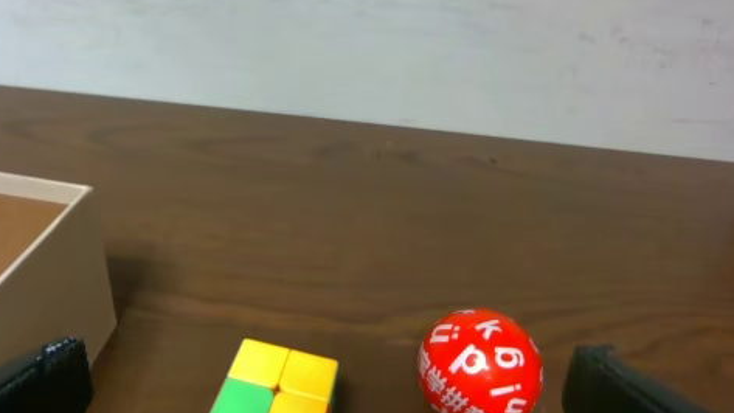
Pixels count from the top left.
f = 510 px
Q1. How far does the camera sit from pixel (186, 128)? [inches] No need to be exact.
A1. The estimated depth of pixel (186, 128) from the camera is 21 in.

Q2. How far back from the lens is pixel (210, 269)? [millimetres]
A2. From where the picture was taken, pixel (210, 269) is about 357 mm away.

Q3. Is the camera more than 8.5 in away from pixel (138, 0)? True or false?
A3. true

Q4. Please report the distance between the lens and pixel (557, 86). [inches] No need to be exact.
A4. From the lens, pixel (557, 86) is about 24 in away.

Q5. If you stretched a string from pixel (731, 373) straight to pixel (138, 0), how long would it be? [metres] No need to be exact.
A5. In the real scene, pixel (731, 373) and pixel (138, 0) are separated by 0.62 m, point to point.

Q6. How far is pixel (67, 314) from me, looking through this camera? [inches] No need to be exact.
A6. Relative to the camera, pixel (67, 314) sits at a depth of 10 in.

